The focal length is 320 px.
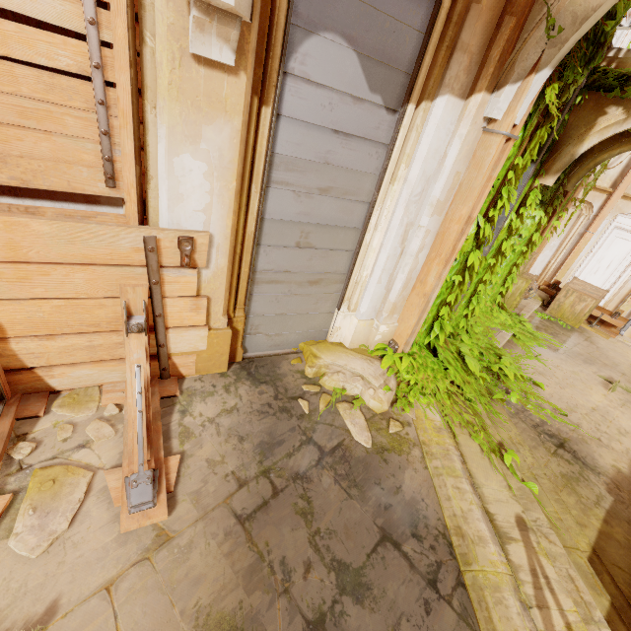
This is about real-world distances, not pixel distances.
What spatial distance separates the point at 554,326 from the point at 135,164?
10040 millimetres

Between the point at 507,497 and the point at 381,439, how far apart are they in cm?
126

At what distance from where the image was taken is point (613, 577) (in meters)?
3.19

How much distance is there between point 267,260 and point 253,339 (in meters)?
1.02

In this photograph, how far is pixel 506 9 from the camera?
100 inches

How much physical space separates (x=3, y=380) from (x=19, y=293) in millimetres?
810

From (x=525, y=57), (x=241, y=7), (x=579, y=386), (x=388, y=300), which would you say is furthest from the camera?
(x=579, y=386)

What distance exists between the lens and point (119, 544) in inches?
80.4

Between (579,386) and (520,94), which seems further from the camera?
(579,386)

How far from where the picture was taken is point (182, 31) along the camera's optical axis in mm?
1875

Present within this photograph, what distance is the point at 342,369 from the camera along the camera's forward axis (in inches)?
150

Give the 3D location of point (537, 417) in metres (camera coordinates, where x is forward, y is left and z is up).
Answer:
(5.02, -3.54, -1.62)

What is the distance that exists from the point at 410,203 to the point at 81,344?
3.35 m

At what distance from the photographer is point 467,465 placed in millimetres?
3197

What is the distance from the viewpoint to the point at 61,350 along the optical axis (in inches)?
103

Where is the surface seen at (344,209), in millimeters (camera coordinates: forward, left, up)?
(3242, -299, 1089)

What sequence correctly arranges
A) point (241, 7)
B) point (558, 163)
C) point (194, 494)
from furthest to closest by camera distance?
point (558, 163), point (194, 494), point (241, 7)

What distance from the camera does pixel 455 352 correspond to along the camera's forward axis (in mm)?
4758

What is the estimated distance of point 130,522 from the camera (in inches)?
82.9

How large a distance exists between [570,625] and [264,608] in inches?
85.7

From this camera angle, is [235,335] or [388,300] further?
[388,300]

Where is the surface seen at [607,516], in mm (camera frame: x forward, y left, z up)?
(3799, -3520, -2416)

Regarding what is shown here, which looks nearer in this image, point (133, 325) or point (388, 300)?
point (133, 325)
